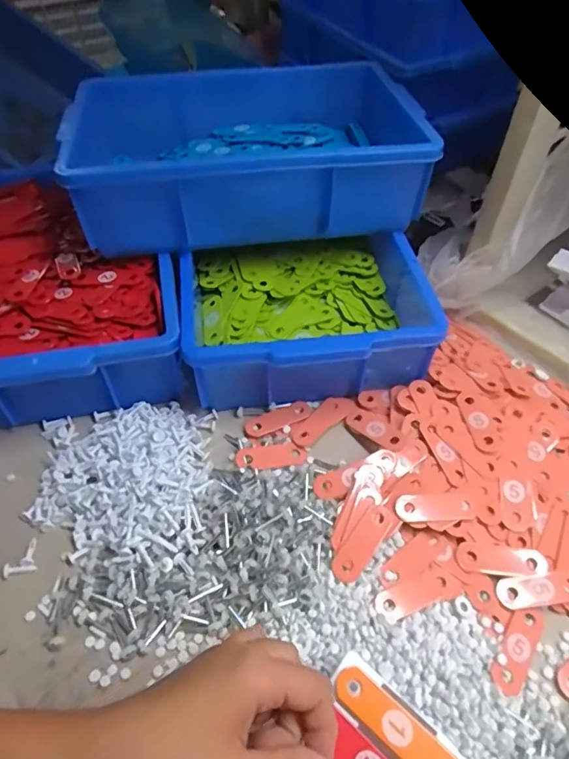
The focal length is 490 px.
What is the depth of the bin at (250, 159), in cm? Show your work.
Opposite edges: (55, 171), (442, 141)
Physical size: about 43.3 cm
Apparent size = sqrt((442 - 55)^2 + (171 - 141)^2) = 388 px
Depth = focal length * physical size / apparent size = 490 * 43.3 / 388 = 54.7 cm
